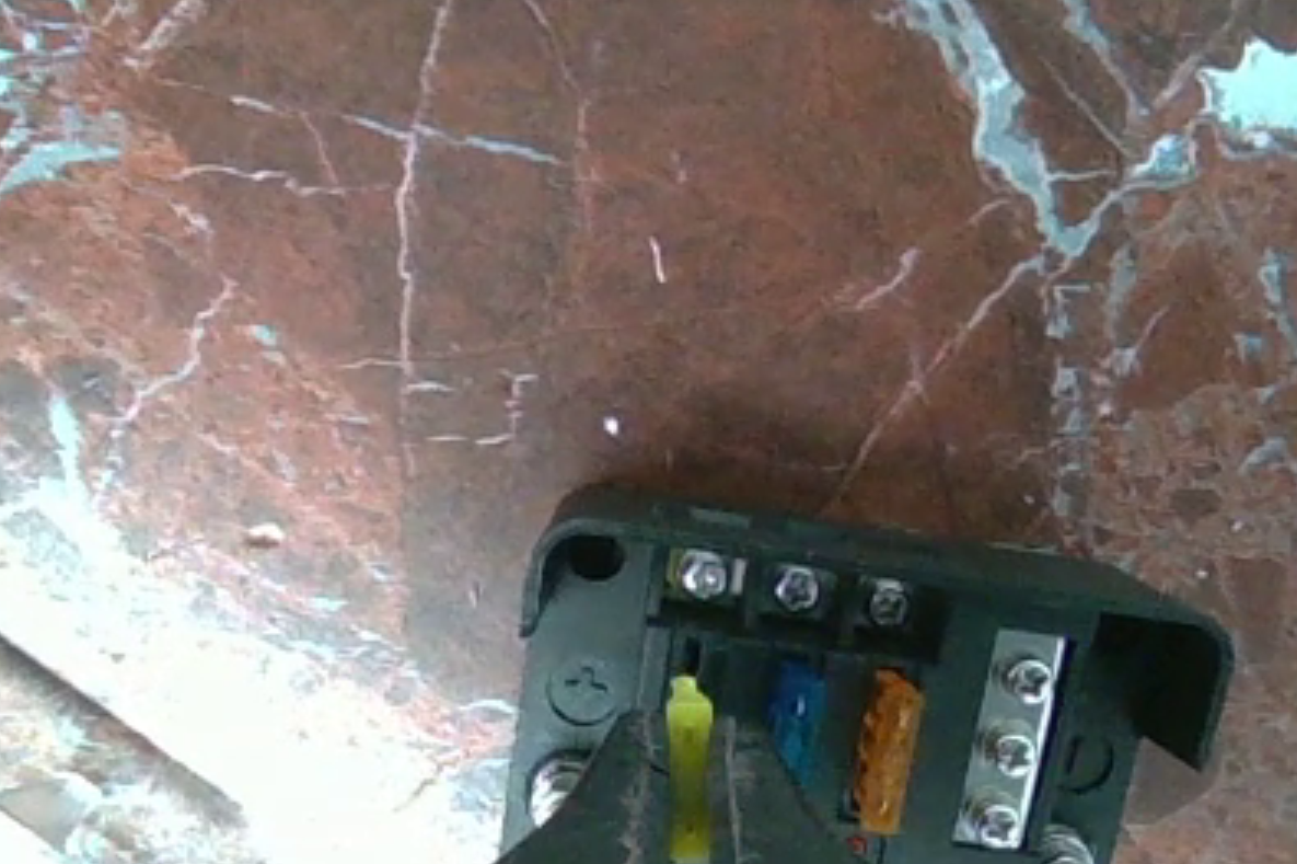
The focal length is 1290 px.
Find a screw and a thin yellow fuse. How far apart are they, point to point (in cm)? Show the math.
Screw: pixel (796, 589), depth: about 16.5 cm
Thin yellow fuse: pixel (898, 704), depth: about 15.8 cm
Difference in the image plane: about 1.8 cm
Depth difference = 16.5 - 15.8 = 0.7 cm
Total distance = sqrt(difference in the image plane^2 + depth difference^2) = sqrt(1.8^2 + 0.7^2) = 1.9 cm
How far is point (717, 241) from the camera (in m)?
0.176
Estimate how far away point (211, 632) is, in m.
0.185
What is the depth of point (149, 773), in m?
0.190
